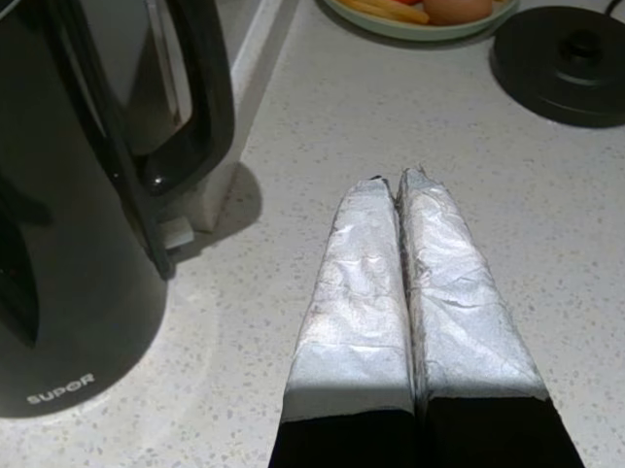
<question>Which has more distance from the camera: point (488,69) or point (46,50)?</question>
<answer>Point (488,69)</answer>
<question>point (571,233) vs point (130,196), which is further away</question>
<answer>Point (571,233)</answer>
<question>Compute the depth of point (542,127) in camera coordinates.</question>
<answer>About 49.0 cm</answer>
<question>point (599,325) further than 80 cm from cam</question>
<answer>No</answer>
<question>Estimate depth: point (576,96).</question>
<answer>About 49.1 cm</answer>
<question>Report the point-to-point distance between point (542,127) and point (571,233).</question>
<answer>About 10.1 cm</answer>
